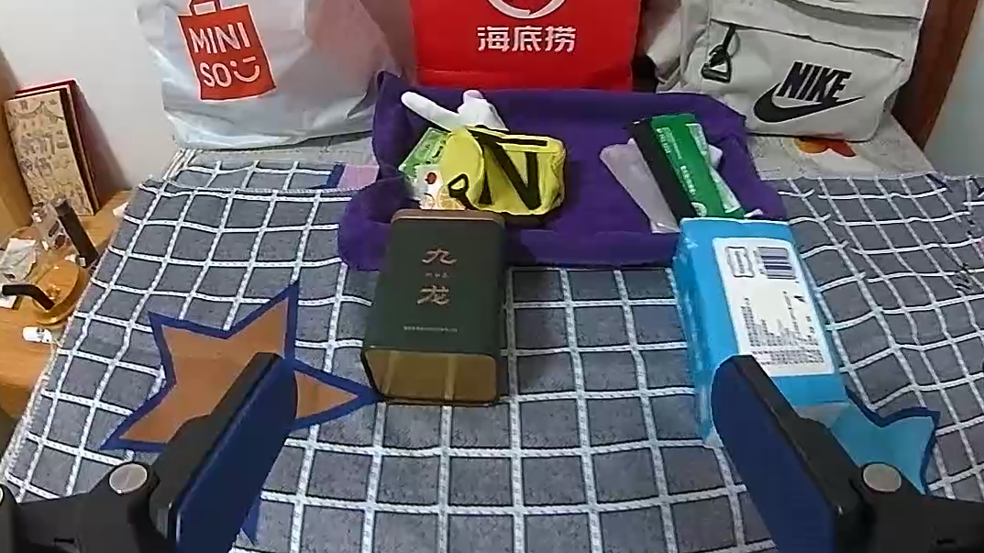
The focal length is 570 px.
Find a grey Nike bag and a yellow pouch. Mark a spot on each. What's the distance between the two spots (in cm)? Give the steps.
Grey Nike bag: at (801, 60), depth ≈ 52.7 cm
Yellow pouch: at (495, 171), depth ≈ 45.4 cm
Offset across the image ≈ 34.7 cm
Depth offset = 52.7 − 45.4 = 7.3 cm
Distance = √(offset across the image² + depth offset²) = √(34.7² + 7.3²) = 35.5 cm
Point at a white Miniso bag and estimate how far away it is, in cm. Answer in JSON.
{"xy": [266, 48], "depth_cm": 44.7}
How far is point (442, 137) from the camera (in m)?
0.51
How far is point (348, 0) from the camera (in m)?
0.49
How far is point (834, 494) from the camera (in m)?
0.07
